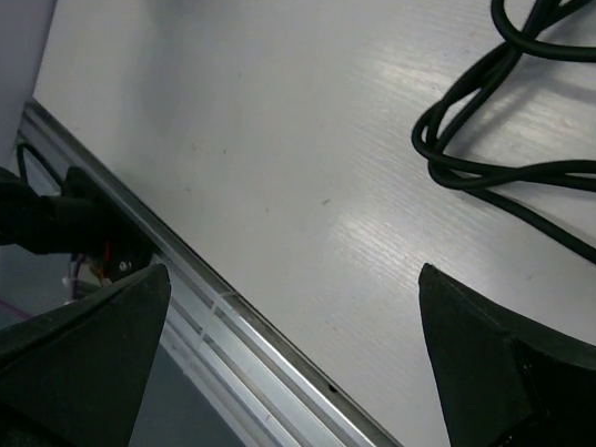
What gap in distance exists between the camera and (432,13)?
280 millimetres

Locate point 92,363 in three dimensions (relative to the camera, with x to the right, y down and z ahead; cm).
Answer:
(-4.7, 3.2, 10.0)

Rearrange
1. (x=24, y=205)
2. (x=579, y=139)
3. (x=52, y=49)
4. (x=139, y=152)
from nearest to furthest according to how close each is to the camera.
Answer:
(x=579, y=139) → (x=24, y=205) → (x=139, y=152) → (x=52, y=49)

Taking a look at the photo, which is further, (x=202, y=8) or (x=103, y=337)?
(x=202, y=8)

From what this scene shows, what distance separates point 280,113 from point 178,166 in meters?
0.137

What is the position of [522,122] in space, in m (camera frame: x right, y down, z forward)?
(0.128, -0.058, 0.245)

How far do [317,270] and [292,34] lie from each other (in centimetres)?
19.1

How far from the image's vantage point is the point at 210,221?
1.331 feet

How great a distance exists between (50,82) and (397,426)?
64.2 centimetres

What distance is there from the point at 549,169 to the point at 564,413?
18.4 cm

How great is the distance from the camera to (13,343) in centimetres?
8.2

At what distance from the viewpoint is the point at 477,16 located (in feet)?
0.858

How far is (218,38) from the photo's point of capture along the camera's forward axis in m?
0.409

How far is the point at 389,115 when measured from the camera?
29.7cm

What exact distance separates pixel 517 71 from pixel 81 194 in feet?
1.594

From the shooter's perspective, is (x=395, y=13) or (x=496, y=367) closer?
(x=496, y=367)

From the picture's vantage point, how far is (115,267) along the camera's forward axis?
478 mm

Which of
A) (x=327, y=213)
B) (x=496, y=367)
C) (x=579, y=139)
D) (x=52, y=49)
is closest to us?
(x=496, y=367)

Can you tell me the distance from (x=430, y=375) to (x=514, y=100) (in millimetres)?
174

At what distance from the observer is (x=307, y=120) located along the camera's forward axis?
34.0 cm

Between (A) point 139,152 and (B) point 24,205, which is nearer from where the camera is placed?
(B) point 24,205

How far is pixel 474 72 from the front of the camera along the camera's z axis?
0.782ft

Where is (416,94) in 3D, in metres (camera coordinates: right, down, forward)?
(0.079, -0.085, 0.285)
